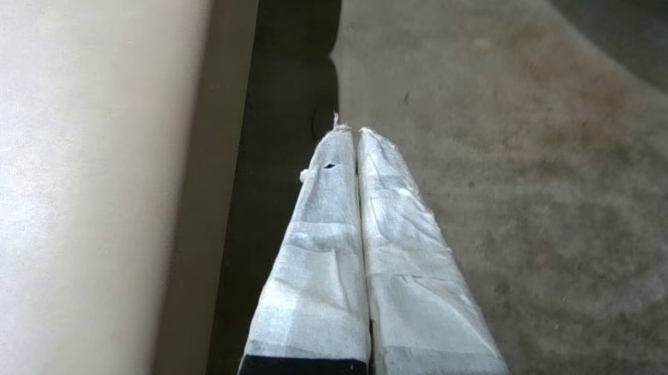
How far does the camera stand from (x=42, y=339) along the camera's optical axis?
0.24m

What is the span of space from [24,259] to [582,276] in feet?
2.26

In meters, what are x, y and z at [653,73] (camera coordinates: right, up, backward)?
(0.518, 0.186, -0.838)

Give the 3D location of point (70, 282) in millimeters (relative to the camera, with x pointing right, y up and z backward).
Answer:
(-133, -48, -247)

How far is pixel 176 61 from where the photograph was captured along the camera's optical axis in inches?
11.96

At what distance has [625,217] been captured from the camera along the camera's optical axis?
0.75m

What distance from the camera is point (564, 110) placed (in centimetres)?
80.3

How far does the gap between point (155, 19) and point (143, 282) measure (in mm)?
164

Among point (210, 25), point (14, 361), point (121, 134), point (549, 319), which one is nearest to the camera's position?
point (14, 361)

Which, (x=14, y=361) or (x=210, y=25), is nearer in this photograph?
(x=14, y=361)

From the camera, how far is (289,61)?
80.1cm

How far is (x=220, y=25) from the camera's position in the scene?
1.152 feet

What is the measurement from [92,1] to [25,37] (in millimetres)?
46

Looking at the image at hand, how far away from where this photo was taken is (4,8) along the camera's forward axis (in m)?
0.30

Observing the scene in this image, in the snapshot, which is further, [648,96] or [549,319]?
[648,96]

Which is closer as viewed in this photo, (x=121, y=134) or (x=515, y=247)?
(x=121, y=134)

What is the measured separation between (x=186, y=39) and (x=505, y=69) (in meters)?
0.64

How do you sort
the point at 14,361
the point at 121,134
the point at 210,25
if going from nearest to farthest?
the point at 14,361
the point at 121,134
the point at 210,25

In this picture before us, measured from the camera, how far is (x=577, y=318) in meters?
0.69

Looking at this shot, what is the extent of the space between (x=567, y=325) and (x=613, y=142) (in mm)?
295

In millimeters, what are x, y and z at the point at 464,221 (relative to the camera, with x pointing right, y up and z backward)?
(184, -48, -730)

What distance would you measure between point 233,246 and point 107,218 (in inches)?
17.21

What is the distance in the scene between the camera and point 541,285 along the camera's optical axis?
0.71 metres
